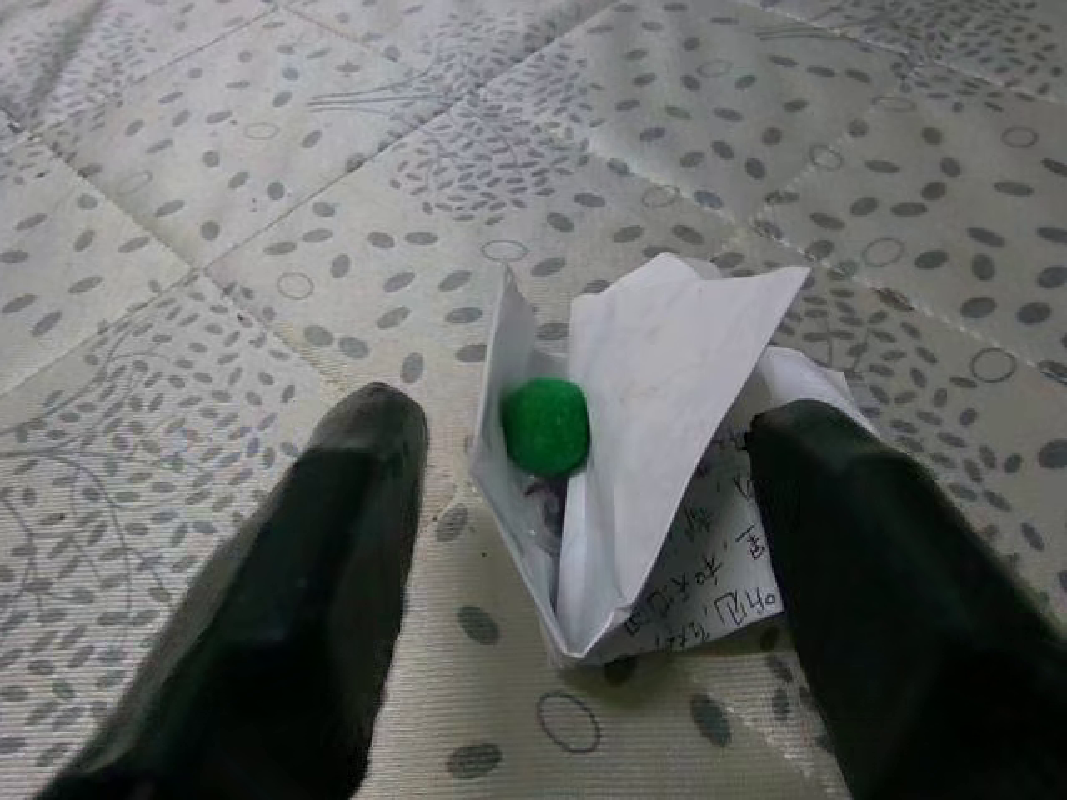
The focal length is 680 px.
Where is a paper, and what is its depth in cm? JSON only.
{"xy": [597, 599], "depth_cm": 10.4}
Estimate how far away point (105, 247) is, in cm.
18.6
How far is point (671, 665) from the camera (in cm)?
11.2
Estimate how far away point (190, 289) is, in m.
0.174
